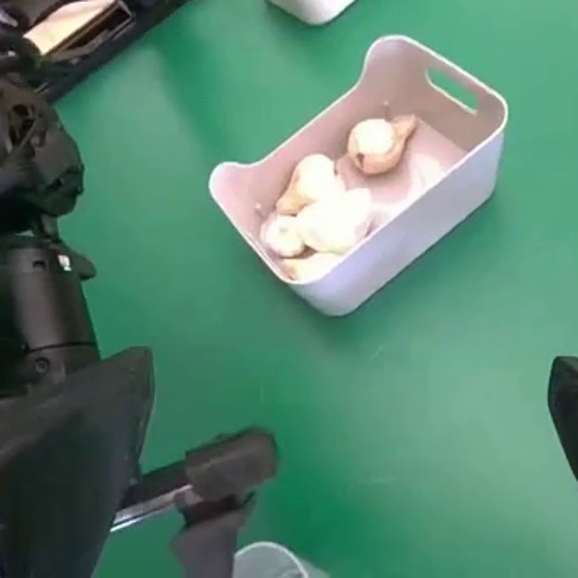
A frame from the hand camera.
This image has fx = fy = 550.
**Question:** from the fingertips to the garlic bulb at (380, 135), what's the x, y, z offset in centimetres? axes are x right, y up, z backward.
**Answer:** (4.9, 13.5, -32.8)

